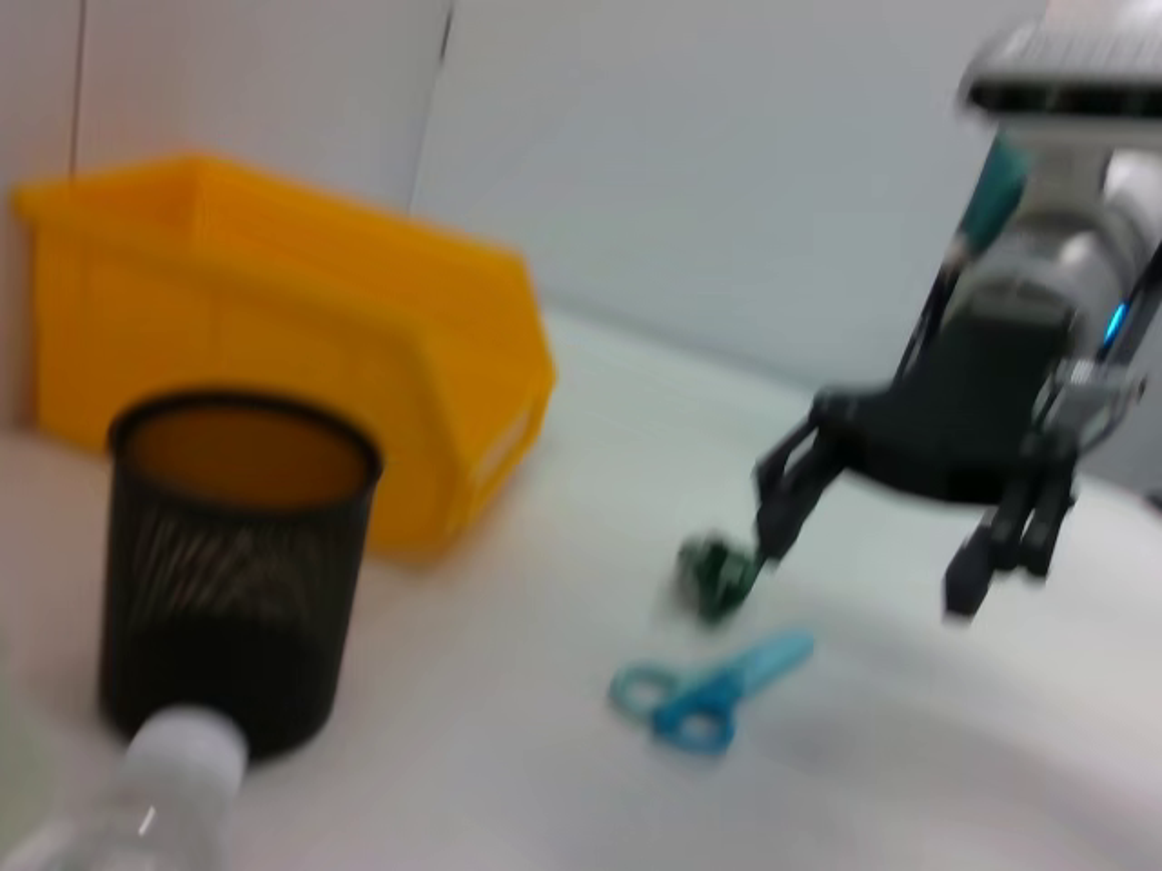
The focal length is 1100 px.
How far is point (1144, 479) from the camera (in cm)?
199.6
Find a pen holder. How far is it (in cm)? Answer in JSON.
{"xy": [240, 508], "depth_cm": 31.1}
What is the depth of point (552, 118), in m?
0.835
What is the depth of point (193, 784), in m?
0.309
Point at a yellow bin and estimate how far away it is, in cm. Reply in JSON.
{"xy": [195, 271], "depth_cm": 45.2}
